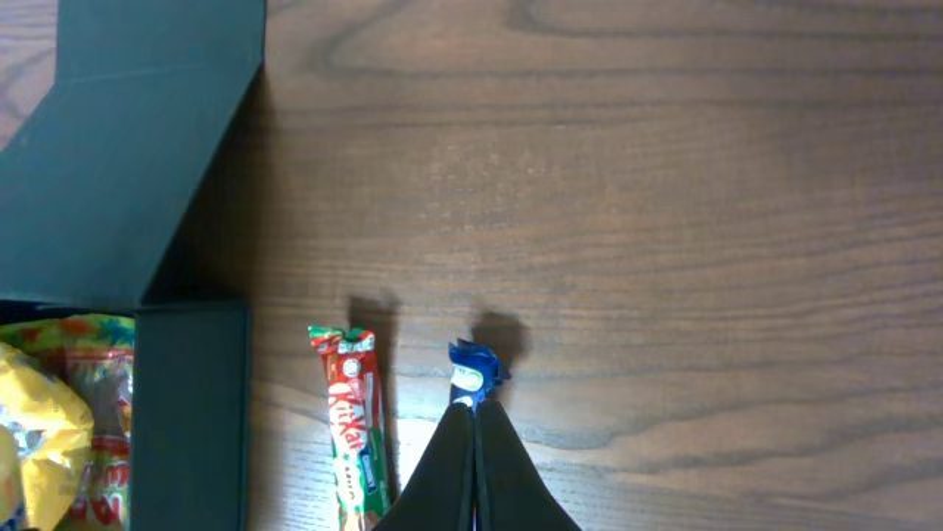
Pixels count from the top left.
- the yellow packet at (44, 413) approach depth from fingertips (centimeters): 15.0
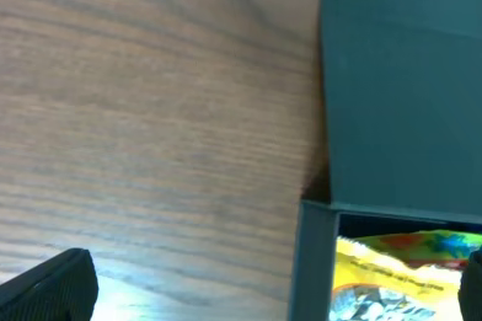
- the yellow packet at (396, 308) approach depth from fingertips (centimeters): 11.9
